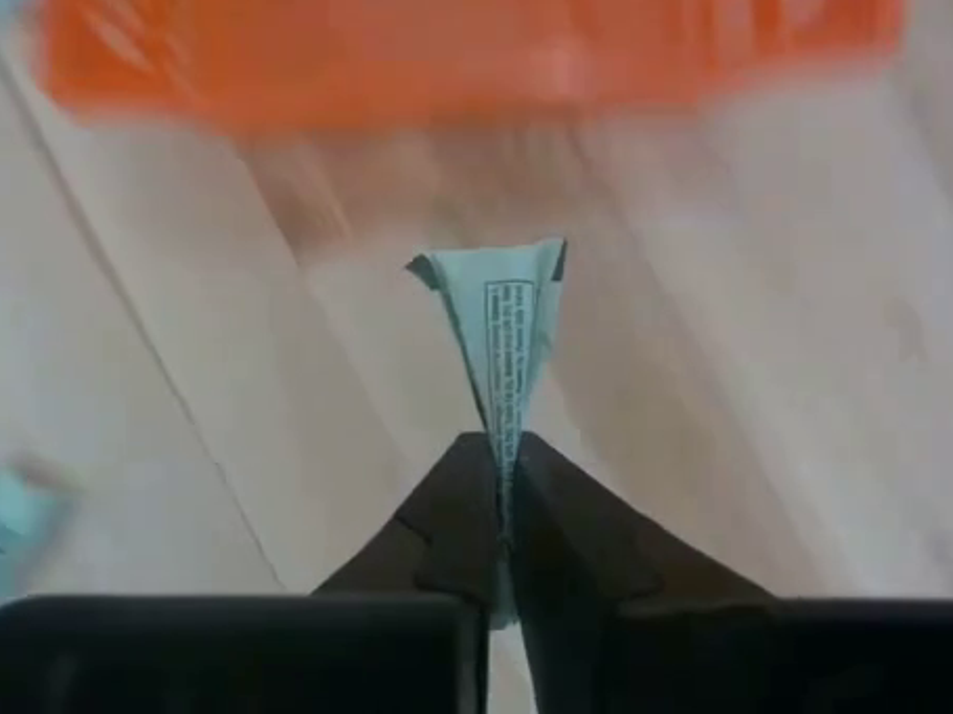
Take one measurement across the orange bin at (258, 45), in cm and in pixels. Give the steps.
Physical size ≈ 15.0 cm
Edges: (45, 47), (893, 47)
Size in pixels = 893 − 45 = 848 px
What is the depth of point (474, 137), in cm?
17.7
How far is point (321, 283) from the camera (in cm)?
17.9
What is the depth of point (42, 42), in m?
0.123
